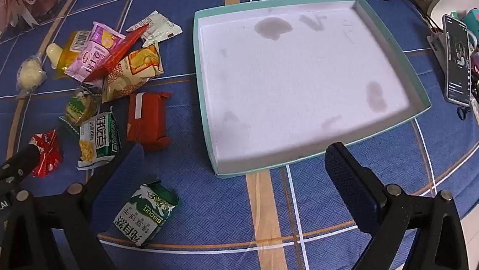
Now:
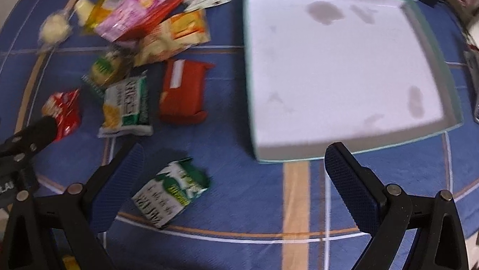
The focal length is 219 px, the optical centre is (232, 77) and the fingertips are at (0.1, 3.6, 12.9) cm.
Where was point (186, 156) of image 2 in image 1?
[155, 179]
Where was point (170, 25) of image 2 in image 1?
[129, 62]
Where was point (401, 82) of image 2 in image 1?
[358, 80]
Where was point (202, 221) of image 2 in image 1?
[179, 237]
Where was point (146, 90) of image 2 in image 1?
[113, 124]
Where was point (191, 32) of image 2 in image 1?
[147, 66]
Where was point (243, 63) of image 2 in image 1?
[196, 89]
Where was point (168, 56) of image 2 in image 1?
[131, 90]
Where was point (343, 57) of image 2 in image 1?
[294, 68]
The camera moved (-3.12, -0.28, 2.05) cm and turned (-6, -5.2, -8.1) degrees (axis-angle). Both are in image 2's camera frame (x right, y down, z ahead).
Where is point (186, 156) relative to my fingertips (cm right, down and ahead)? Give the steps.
Match in image 1: (155, 179)
Lens distortion: too large to triangulate
Estimated depth ~ 21.5 cm
Right of the camera ~ -4.7 cm
Down from the camera ~ 8.3 cm
Offset = (right, down, depth) - fingertips = (-4.7, 8.3, 21.5) - (0.1, 3.6, 12.9) = (-4.8, 4.7, 8.6) cm
Would closing now pinch that exact spot? no
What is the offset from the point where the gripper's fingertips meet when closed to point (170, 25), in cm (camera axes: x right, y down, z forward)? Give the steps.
Match in image 1: (129, 62)
Lens distortion: too large to triangulate
Estimated depth ~ 25.0 cm
Right of the camera ~ -7.3 cm
Down from the camera ~ -6.2 cm
Offset = (right, down, depth) - fingertips = (-7.3, -6.2, 25.0) - (0.1, 3.6, 12.9) = (-7.4, -9.8, 12.1) cm
Would closing now pinch that exact spot? no
